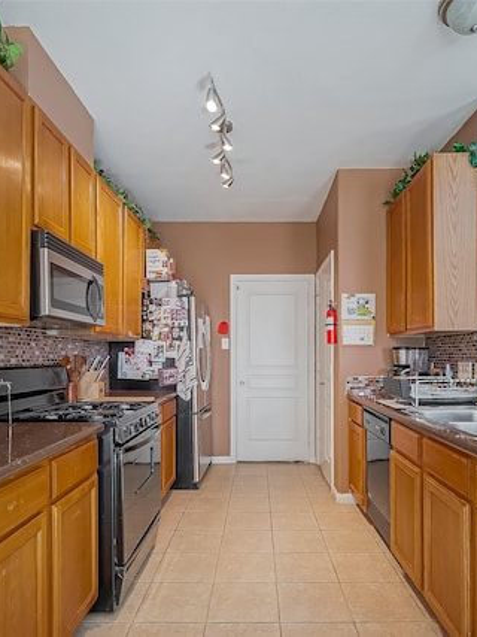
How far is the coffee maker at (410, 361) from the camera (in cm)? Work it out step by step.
Edges: (392, 359), (429, 359)
True span ≈ 28.4 cm
Apparent span = 429 - 392 = 37 px
Focal length ≈ 460 px
Distance = focal length * true span / apparent span = 460 * 28.4 / 37 = 353.1 cm
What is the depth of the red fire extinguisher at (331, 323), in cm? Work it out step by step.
Edges: (331, 302), (331, 345)
True span ≈ 35.6 cm
Apparent span = 345 - 302 = 43 px
Distance = focal length * true span / apparent span = 460 * 35.6 / 43 = 380.8 cm
